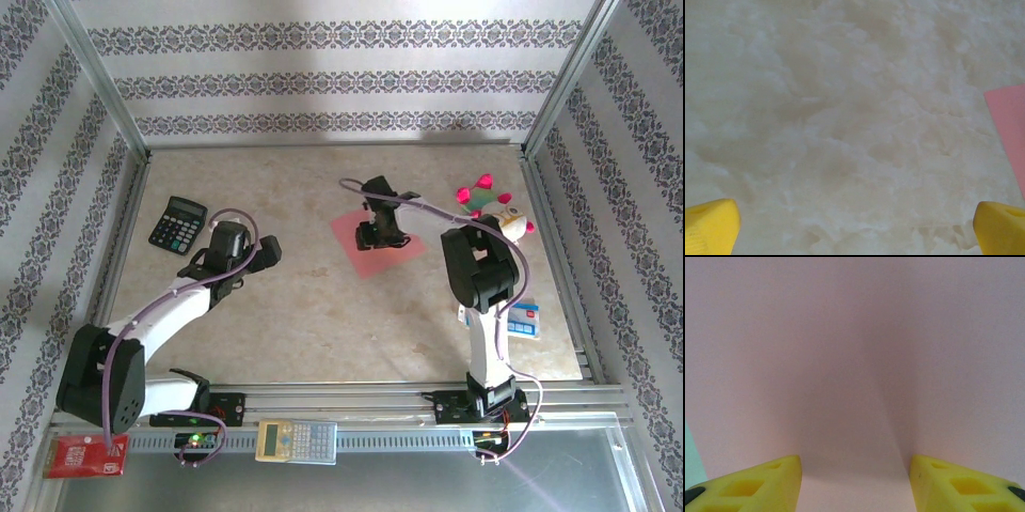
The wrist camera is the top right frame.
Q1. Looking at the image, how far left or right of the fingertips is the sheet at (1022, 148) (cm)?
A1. That's 19.3 cm to the right.

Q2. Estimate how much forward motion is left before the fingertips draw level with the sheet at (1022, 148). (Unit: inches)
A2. 6.4 in along the approach axis.

